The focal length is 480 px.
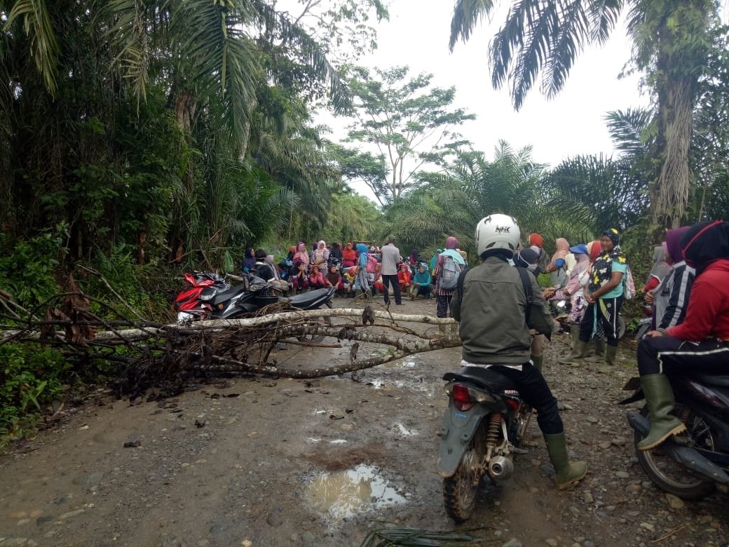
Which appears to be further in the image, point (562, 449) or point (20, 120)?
point (20, 120)

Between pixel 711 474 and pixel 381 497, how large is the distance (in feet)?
6.24

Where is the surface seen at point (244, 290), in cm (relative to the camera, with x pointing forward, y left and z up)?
(668, 165, -24)

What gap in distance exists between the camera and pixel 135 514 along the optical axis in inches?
115

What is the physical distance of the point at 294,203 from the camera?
1708 centimetres

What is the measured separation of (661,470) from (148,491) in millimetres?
3445

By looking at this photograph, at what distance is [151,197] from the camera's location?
8.62 meters

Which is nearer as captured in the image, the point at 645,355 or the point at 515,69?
the point at 645,355

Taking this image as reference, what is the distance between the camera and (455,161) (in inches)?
677

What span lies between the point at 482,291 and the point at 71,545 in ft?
8.91

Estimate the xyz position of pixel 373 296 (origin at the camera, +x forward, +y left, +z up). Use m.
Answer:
(15.10, -0.27, -0.71)

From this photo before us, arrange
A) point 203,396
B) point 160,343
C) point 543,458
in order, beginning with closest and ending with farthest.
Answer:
point 543,458 → point 203,396 → point 160,343

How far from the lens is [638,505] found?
3.04m

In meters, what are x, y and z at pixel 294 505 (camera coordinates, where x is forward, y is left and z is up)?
(3.03, 0.44, -1.45)

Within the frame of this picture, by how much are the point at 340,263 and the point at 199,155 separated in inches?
243

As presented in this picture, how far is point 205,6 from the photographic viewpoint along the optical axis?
6.43 m

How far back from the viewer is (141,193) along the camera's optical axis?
8391 mm

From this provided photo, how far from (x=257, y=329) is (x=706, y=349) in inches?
172

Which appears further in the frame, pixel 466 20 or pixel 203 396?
pixel 466 20

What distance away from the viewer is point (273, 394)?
5184 mm

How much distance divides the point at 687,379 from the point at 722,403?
0.26 metres

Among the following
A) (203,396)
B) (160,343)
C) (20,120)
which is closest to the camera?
(203,396)

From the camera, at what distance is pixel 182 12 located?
21.5 ft
